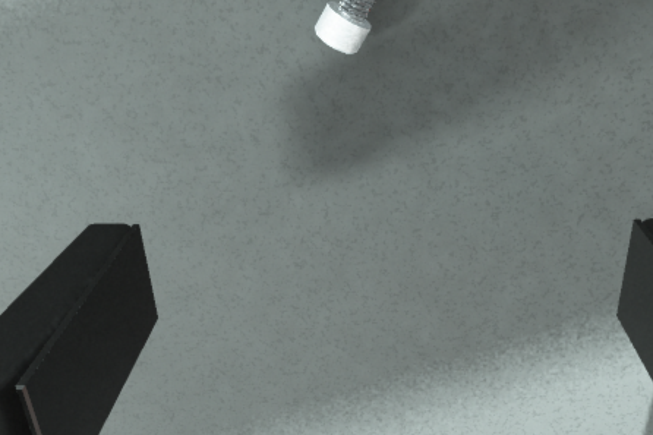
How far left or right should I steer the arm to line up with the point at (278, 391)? 28 millimeters to the left.
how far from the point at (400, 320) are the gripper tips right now 38 millimeters.
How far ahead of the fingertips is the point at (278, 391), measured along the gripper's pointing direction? 24 millimeters.
